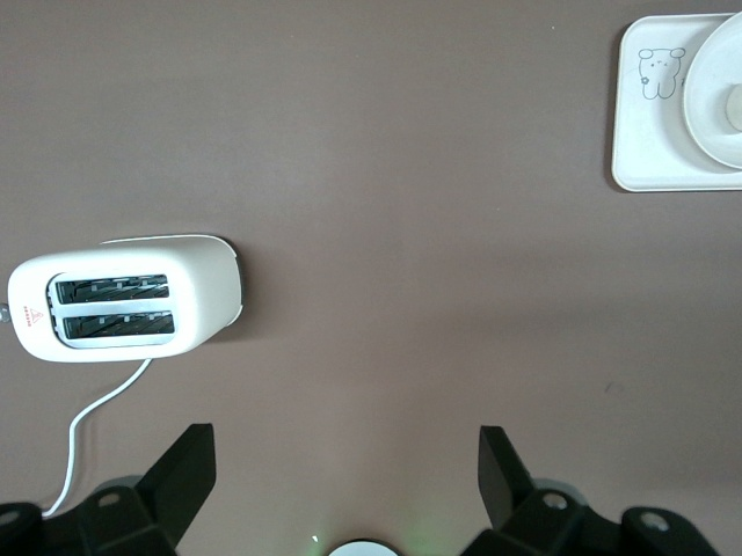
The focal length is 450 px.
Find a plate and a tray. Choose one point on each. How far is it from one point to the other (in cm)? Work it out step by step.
Plate: at (710, 70), depth ≈ 58.8 cm
Tray: at (649, 127), depth ≈ 60.1 cm
Difference in the image plane ≈ 10.1 cm
Depth difference = 60.1 - 58.8 = 1.3 cm
Distance = sqrt(difference in the image plane^2 + depth difference^2) = sqrt(10.1^2 + 1.3^2) = 10.2 cm
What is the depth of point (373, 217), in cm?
63.4
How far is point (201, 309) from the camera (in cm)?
51.2
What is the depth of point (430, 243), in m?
0.638
